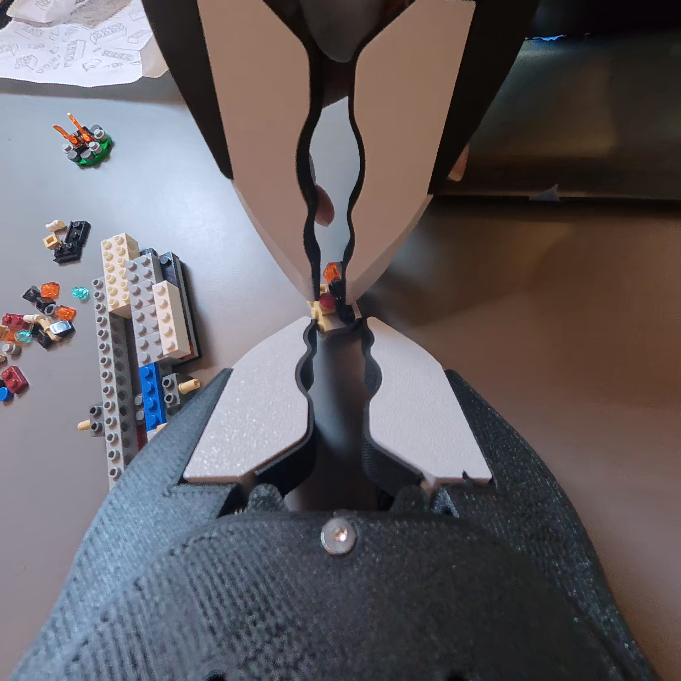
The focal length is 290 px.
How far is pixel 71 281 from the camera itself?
0.184 meters

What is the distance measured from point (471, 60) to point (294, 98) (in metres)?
0.046

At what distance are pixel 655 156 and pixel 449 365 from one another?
13.9 cm

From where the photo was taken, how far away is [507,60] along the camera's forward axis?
7.1 centimetres

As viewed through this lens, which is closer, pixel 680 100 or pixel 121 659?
pixel 121 659

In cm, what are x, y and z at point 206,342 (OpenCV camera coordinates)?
(-7.5, 0.1, 16.0)

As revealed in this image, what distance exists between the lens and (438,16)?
6.7cm

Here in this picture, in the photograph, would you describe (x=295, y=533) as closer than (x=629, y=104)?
Yes

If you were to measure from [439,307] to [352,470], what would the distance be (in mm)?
90

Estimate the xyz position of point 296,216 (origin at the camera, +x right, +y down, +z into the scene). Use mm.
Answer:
(-15, -43, 98)

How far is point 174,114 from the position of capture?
0.212m

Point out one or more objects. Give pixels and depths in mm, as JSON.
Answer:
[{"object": "paper sheet", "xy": [73, 40], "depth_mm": 237}, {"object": "red stud", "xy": [326, 301], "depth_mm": 135}]

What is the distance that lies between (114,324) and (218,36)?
0.147m

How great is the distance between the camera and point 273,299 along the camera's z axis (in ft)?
0.528

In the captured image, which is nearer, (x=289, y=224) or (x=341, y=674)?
(x=341, y=674)

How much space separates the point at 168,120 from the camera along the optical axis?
0.211m

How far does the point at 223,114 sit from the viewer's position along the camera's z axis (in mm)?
82

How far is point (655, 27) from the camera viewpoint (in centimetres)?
16.4
